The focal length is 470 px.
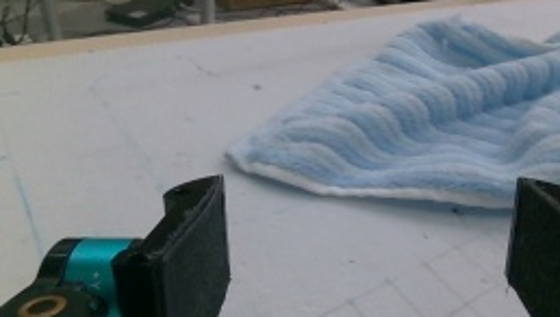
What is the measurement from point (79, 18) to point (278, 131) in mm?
2157

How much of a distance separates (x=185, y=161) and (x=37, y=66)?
147 millimetres

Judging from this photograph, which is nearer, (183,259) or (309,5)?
(183,259)

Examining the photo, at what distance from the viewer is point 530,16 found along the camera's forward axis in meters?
0.507

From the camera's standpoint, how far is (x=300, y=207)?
8.61 inches

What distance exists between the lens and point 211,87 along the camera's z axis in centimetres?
31.3

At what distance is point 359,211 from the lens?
21.9cm

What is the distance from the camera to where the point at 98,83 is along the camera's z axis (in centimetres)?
30.8

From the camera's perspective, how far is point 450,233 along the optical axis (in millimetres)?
208

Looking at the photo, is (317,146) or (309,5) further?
(309,5)

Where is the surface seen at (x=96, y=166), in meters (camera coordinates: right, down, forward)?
(-0.088, 0.004, 0.238)

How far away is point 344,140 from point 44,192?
14.5 centimetres

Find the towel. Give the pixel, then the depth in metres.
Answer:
[515,111], 0.281 metres

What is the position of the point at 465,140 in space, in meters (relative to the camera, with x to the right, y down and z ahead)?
(0.111, -0.011, 0.273)

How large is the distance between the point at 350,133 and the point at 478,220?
0.263 ft

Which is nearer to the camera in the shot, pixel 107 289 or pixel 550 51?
pixel 107 289

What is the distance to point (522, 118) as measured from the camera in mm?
268

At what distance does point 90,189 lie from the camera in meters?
0.223
